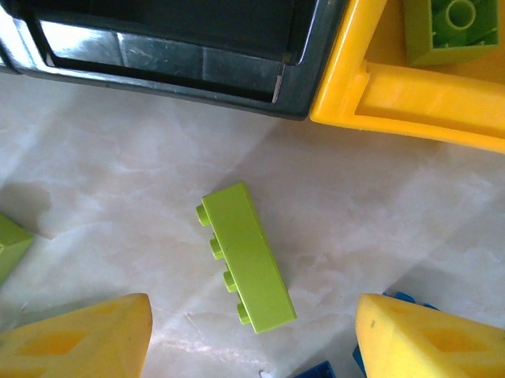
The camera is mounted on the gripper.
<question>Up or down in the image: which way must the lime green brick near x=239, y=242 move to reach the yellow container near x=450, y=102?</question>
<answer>up</answer>
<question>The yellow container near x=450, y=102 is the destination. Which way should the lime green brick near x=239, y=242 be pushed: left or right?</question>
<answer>right</answer>
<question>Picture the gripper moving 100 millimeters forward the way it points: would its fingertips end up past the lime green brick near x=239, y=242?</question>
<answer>yep</answer>
